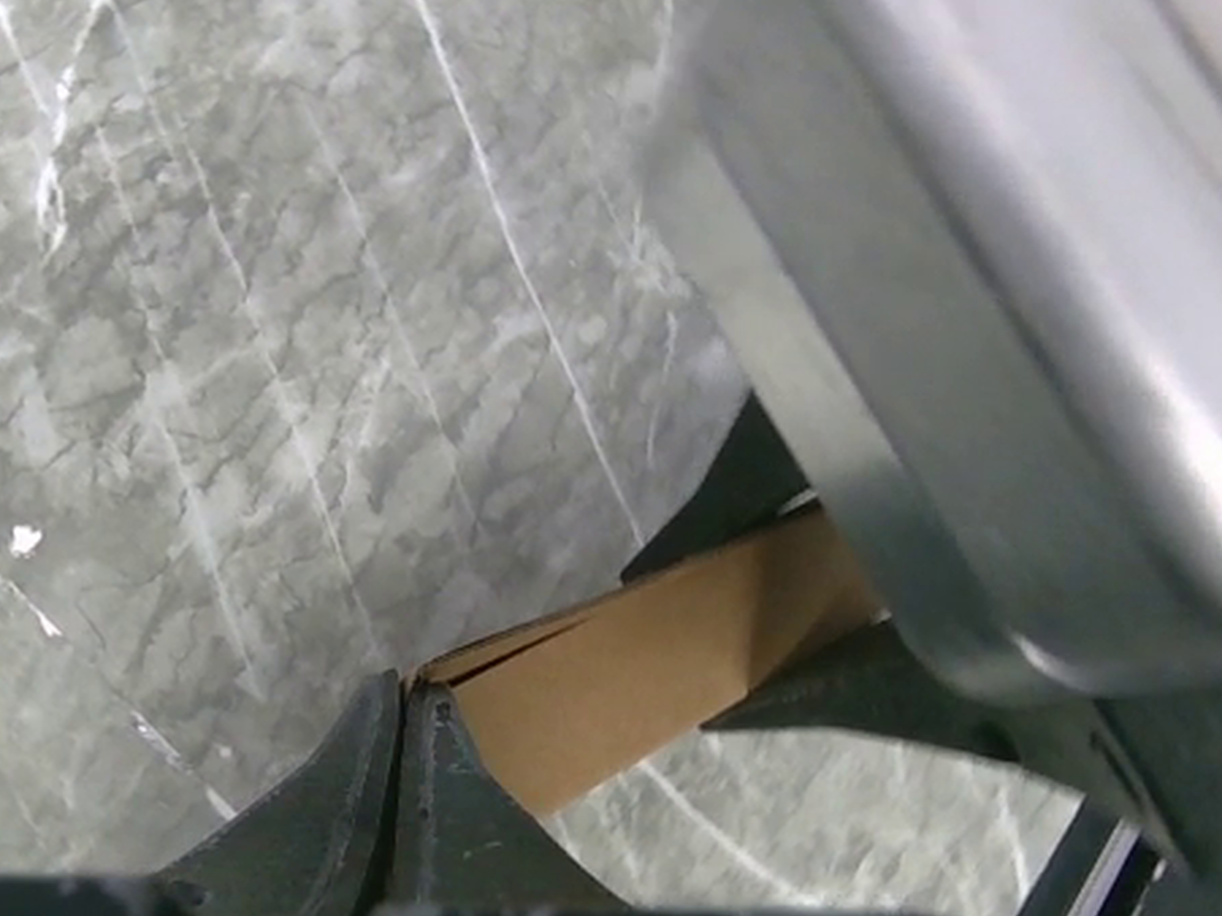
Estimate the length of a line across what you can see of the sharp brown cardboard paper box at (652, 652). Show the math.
Real size ≈ 2.6 cm
Edge pixels: (617, 590), (693, 724)
Size in pixels = sqrt((693 - 617)^2 + (724 - 590)^2) = 154 px
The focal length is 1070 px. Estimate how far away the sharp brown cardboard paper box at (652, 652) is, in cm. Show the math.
Distance = focal length * real size / size in pixels = 1070 * 2.6 / 154 = 18.1 cm
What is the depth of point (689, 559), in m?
0.18
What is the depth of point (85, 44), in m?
0.24
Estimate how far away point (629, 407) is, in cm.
28.3
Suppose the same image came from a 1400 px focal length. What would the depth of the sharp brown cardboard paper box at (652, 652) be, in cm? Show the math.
Distance = focal length * real size / size in pixels = 1400 * 2.6 / 154 = 23.6 cm
